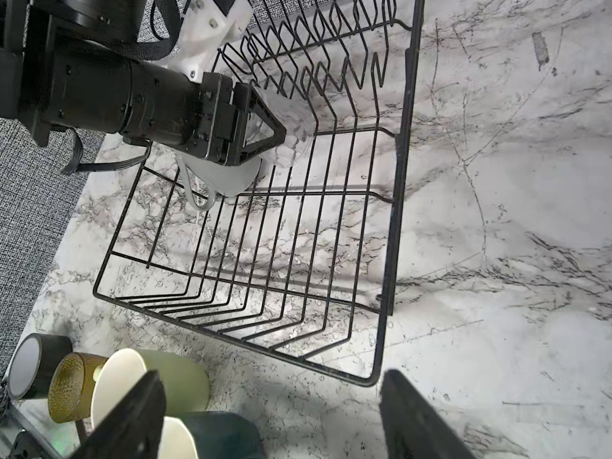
How far is the dish rack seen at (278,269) from the end of the gripper fingers?
=> 305 mm
